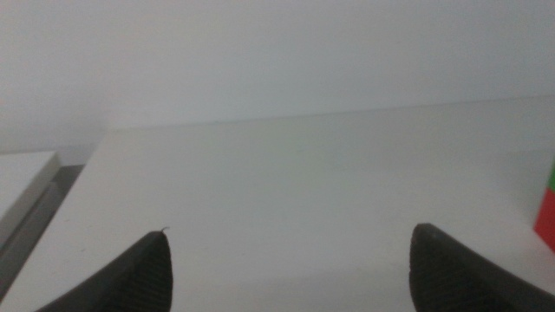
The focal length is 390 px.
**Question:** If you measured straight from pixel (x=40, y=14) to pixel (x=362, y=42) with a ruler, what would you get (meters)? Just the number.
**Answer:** 0.448

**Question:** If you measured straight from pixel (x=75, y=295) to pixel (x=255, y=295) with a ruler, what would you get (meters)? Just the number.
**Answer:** 0.252

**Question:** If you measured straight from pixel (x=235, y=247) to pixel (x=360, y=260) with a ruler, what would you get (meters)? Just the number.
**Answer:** 0.115

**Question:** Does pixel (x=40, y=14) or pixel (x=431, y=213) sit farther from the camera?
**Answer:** pixel (x=40, y=14)

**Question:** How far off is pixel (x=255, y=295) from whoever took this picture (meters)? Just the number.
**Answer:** 0.318

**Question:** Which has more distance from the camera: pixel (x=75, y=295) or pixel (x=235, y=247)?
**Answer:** pixel (x=235, y=247)

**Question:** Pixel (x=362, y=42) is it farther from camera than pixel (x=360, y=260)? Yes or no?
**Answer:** Yes.

